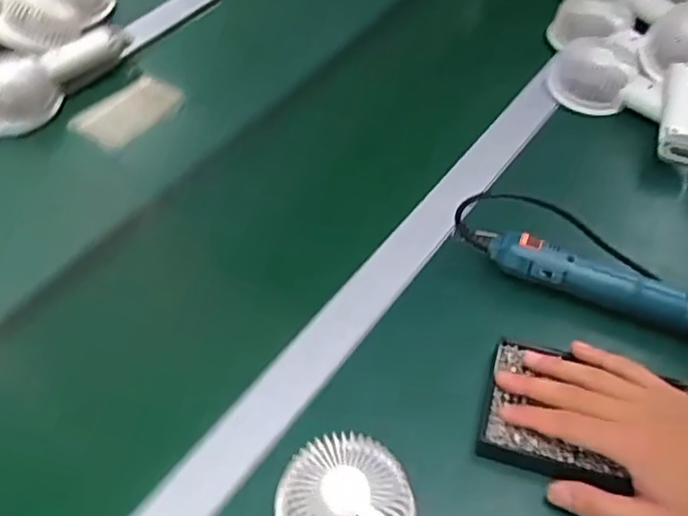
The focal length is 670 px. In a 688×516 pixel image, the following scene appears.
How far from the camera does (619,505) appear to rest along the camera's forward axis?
42.0 centimetres

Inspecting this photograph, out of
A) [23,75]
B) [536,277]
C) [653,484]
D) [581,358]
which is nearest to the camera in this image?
[653,484]

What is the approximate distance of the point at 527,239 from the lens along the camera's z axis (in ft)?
1.799

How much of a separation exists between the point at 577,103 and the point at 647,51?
0.118 meters

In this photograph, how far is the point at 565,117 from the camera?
0.691 meters

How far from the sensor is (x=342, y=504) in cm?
41.0

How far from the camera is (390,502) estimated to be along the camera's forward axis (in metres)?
0.419

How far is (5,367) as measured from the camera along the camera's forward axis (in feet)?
1.846

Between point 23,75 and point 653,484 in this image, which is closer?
point 653,484

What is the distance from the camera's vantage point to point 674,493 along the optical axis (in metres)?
0.408

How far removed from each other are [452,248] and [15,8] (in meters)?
0.531

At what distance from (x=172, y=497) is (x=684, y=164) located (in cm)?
54.1

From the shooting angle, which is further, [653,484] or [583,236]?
[583,236]

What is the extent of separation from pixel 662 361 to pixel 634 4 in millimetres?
431

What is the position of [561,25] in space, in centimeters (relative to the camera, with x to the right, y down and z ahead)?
(24.3, -25.9, 74.5)

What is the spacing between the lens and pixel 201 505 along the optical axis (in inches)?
18.91

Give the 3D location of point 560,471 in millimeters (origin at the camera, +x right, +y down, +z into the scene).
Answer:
(146, 144, 449)

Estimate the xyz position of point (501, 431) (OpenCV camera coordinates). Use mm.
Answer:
(110, 121, 465)

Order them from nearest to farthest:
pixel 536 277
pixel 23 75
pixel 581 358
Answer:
1. pixel 581 358
2. pixel 536 277
3. pixel 23 75

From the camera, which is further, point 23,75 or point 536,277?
point 23,75

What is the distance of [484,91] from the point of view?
41.18 inches

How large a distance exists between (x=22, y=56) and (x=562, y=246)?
0.580 m

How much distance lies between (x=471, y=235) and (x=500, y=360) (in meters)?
0.118
